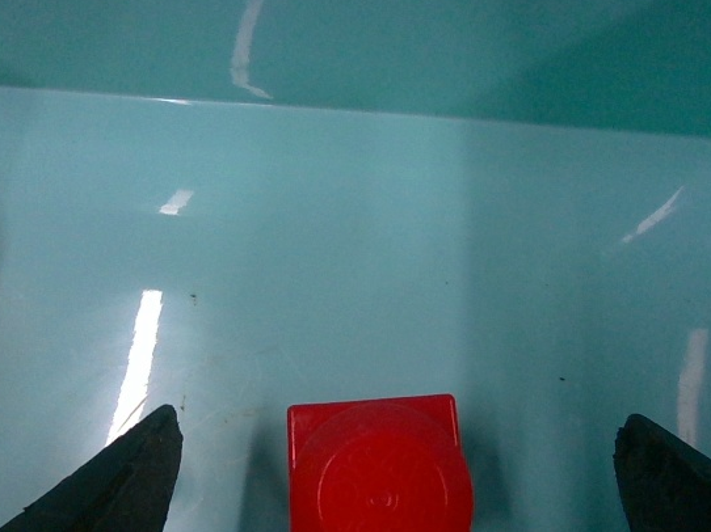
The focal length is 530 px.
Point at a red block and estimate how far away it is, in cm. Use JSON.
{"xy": [378, 495], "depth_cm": 7.3}
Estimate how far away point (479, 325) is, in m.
0.13
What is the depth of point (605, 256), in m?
0.14
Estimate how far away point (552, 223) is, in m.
0.14
